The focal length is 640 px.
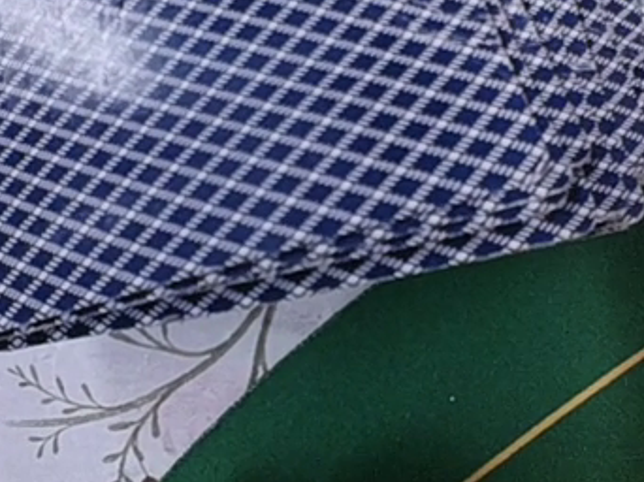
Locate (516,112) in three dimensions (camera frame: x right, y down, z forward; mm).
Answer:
(22, -15, 71)

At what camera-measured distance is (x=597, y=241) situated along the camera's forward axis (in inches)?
3.93

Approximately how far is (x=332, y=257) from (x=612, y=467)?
7.1 centimetres

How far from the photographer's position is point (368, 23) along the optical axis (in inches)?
2.89

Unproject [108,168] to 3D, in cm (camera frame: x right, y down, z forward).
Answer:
(-2.5, -0.8, 7.3)

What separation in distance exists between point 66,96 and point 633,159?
73mm

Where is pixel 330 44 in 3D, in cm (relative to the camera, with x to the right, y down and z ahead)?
(0.1, -2.3, 7.3)

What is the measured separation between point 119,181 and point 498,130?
0.04 meters

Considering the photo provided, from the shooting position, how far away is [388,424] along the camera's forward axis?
0.334ft

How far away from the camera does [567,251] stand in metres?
0.10

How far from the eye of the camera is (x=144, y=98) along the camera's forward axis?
73 mm

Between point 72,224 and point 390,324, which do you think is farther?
point 390,324

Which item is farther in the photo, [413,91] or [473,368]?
[473,368]

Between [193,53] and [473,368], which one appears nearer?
[193,53]

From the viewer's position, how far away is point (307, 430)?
0.336 feet

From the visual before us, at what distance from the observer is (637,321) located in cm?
10.0

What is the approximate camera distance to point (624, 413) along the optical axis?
0.10 m

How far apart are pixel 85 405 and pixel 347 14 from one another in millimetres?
78

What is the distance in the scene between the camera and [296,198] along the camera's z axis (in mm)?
70
